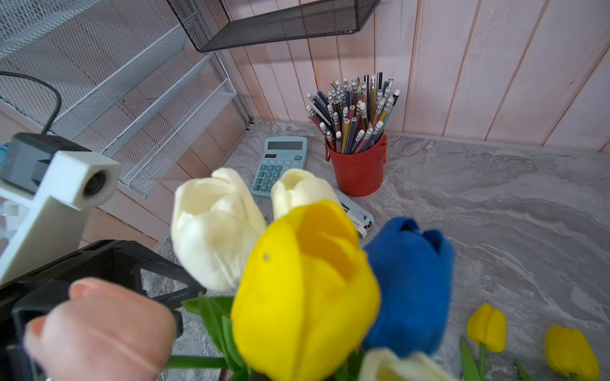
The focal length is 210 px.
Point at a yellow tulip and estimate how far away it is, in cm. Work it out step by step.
Location: (486, 327)
Edge pixels: (481, 343), (500, 310)
Apparent size = sqrt((500 - 481)**2 + (343 - 310)**2) = 38 px
Actual size ~ 4.3 cm
Distance = focal length * actual size / apparent size = 210 * 4.3 / 38 = 23.8 cm
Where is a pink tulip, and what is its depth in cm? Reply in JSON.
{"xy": [100, 332], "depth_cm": 7.3}
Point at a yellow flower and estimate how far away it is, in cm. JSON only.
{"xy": [303, 312], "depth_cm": 6.0}
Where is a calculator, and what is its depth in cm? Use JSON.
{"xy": [284, 155], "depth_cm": 52.5}
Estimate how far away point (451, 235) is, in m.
0.330
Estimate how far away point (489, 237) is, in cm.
31.2
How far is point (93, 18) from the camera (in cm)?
40.9
